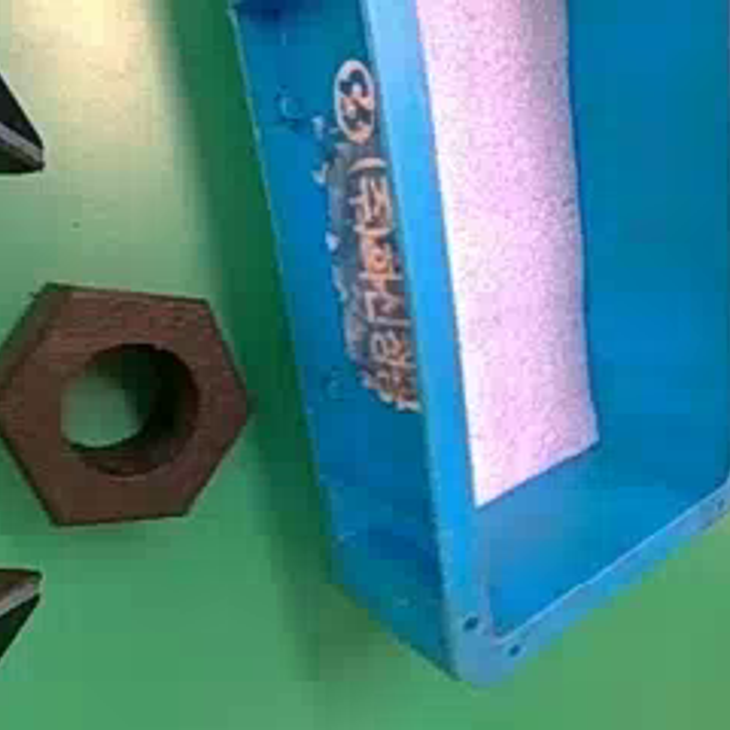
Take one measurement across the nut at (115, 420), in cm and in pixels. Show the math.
True size ≈ 8.4 cm
Edges: (115, 293), (115, 521)
Apparent size = 521 − 293 = 228 px
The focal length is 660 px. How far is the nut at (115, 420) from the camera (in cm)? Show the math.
Depth = focal length × true size ÷ apparent size = 660 × 8.4 ÷ 228 = 24.3 cm
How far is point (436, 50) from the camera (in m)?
0.333
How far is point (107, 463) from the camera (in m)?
0.261
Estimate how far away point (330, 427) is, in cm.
33.0
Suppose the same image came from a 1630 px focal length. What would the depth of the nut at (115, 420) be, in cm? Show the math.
Depth = focal length × true size ÷ apparent size = 1630 × 8.4 ÷ 228 = 60.1 cm
